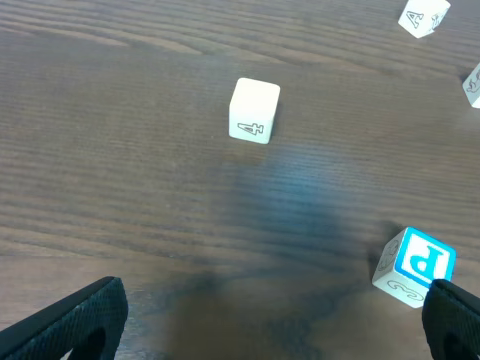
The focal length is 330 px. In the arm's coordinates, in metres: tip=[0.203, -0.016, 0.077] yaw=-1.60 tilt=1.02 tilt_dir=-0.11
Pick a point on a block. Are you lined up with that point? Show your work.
Block: pixel (417, 259)
Spot straight below the gripper: (247, 334)
Error right in the picture ≈ 0.086 m
Error up in the picture ≈ 0.034 m
Picture right, in the arm's axes = (cos(yaw), sin(yaw)) = (cos(-1.60), sin(-1.60)) = (-0.029, -1.000)
Picture up, in the arm's axes = (-sin(yaw), cos(yaw)) = (1.000, -0.029)
Move = error right × picture right + error up × picture up = 0.086 × (-0.029, -1.000) + 0.034 × (1.000, -0.029) = (0.032, -0.087) m
Goal = tip + move = (0.203, -0.016) + (0.032, -0.087) = (0.235, -0.103) m
Length of the move = √(0.032² + (-0.087)²) = 0.093 m
Lined up (within 0.02 m)? 0.093 ≥ 0.02, so no
